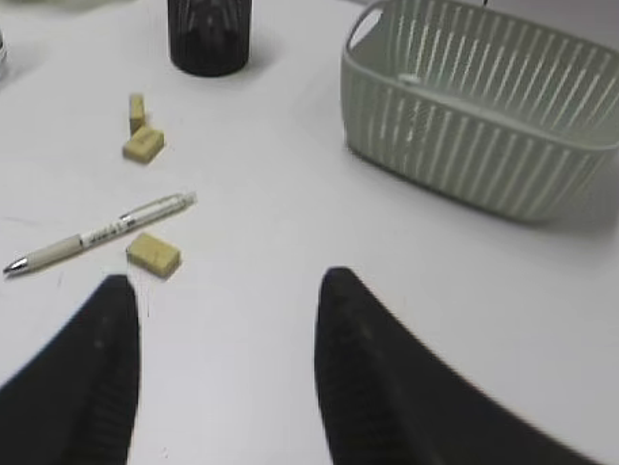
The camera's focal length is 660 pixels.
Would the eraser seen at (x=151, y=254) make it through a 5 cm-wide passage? Yep.
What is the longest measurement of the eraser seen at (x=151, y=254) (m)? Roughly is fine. 0.04 m.
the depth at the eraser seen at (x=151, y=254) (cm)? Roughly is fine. 45 cm.
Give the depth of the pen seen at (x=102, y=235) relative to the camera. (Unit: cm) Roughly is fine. 47 cm.
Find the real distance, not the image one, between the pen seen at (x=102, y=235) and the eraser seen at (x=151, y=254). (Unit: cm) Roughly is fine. 4 cm.
